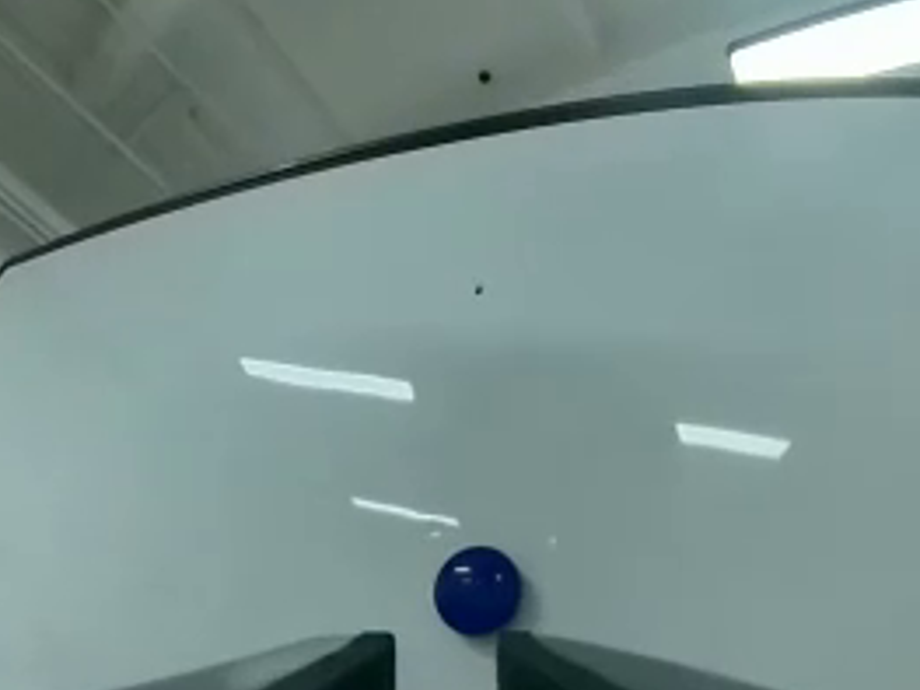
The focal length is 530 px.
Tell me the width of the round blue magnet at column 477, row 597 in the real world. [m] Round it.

0.03 m.

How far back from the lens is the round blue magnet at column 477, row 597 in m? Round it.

0.16 m.

